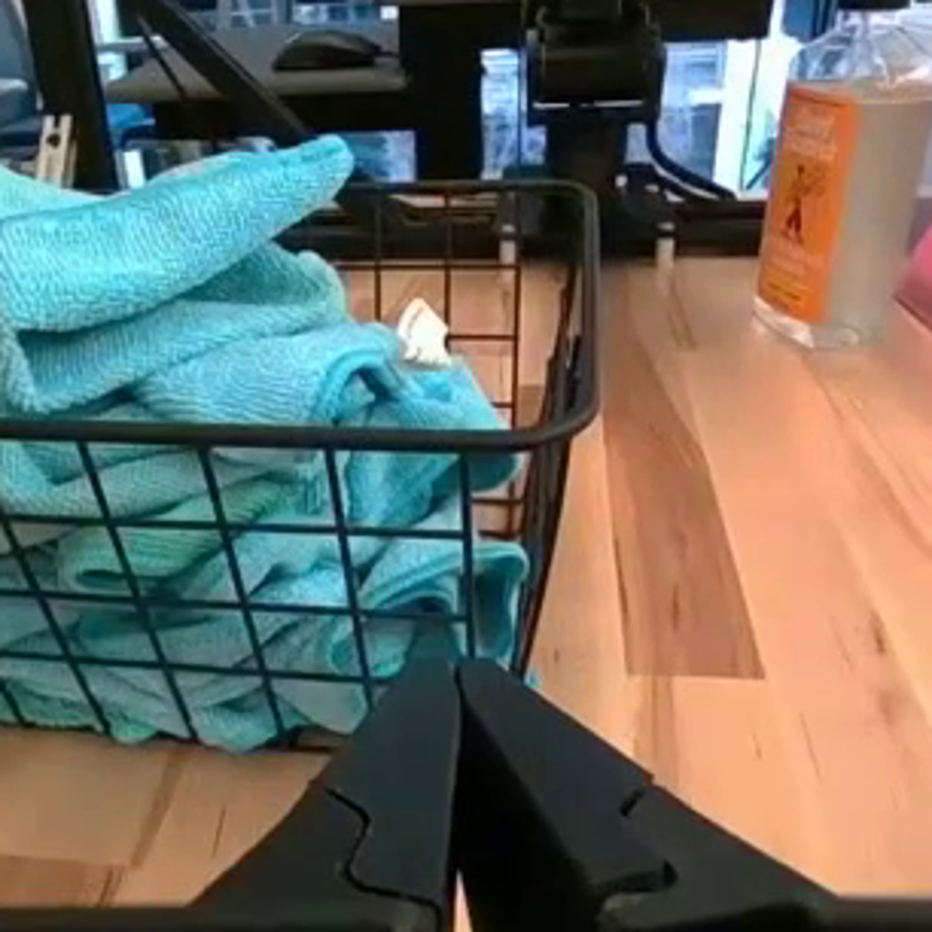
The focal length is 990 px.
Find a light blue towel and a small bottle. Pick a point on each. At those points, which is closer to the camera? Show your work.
Light blue towel: pixel (129, 306), depth ≈ 24.0 cm
Small bottle: pixel (860, 98), depth ≈ 47.5 cm
Comparison: 24.0 < 47.5
Answer: light blue towel
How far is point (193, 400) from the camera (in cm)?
25.2
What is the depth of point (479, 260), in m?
0.71
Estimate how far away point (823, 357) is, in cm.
53.3
